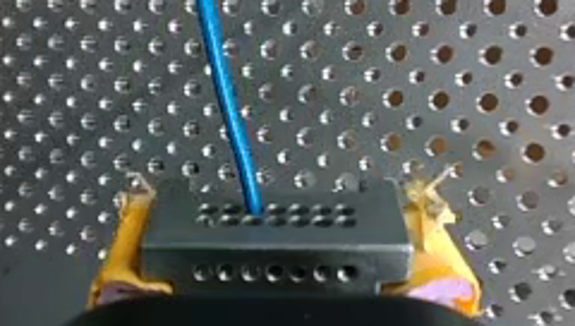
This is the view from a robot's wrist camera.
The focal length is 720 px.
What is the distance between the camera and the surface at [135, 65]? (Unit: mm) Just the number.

364

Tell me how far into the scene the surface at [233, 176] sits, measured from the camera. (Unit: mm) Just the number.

357

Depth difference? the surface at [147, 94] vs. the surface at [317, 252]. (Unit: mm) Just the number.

256

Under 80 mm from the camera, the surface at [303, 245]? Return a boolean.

False

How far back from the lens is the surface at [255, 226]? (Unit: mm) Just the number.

111

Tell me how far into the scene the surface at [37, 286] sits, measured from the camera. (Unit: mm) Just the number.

398

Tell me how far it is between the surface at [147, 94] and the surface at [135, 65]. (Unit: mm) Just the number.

16

